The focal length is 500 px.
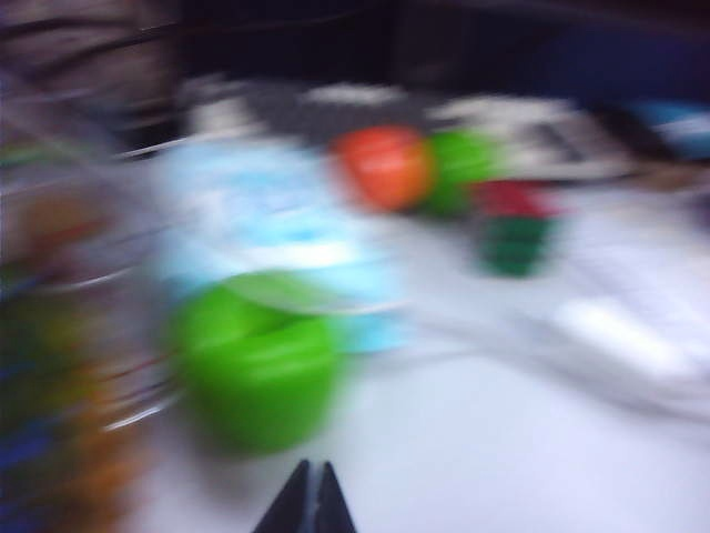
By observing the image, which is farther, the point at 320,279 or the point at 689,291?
the point at 689,291

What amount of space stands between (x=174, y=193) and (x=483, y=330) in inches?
8.85

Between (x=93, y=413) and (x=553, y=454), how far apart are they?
224 mm

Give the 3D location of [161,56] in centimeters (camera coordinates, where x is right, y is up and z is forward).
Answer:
(-17.8, 18.6, 44.4)

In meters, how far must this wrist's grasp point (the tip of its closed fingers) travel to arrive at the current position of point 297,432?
0.12

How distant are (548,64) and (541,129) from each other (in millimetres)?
130

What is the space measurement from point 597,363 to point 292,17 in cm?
42.6

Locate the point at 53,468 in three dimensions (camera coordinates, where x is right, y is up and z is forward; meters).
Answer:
(-0.081, -0.052, 0.131)

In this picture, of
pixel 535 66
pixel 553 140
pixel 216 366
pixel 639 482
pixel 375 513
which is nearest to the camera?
pixel 216 366

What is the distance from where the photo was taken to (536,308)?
14.68 inches

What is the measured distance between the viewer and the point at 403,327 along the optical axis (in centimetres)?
32.8

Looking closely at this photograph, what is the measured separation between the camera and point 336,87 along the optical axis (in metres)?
0.54

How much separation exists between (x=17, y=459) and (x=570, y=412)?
271mm

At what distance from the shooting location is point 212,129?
17.26 inches

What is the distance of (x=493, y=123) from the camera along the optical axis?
55.7 cm

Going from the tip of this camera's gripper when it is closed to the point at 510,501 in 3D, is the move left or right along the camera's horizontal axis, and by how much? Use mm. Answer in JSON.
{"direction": "right", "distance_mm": 80}

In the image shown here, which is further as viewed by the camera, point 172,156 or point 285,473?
point 172,156

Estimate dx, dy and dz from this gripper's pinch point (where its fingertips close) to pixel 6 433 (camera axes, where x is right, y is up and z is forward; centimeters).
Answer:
(-7.6, -0.1, 2.4)

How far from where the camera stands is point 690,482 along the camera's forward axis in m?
0.27

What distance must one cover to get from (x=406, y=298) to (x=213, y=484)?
0.586 feet

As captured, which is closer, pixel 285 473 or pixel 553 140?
pixel 285 473

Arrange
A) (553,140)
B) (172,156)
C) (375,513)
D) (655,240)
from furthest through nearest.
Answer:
(553,140), (655,240), (172,156), (375,513)

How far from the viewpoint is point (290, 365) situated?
20.2cm

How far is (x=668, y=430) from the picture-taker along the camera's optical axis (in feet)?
0.97

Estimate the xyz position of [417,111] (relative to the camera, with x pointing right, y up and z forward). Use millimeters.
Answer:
(56, 166, 536)

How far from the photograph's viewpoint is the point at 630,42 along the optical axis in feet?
2.18

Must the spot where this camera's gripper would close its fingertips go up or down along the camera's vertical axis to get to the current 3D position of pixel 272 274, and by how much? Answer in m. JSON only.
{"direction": "up", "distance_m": 0.035}
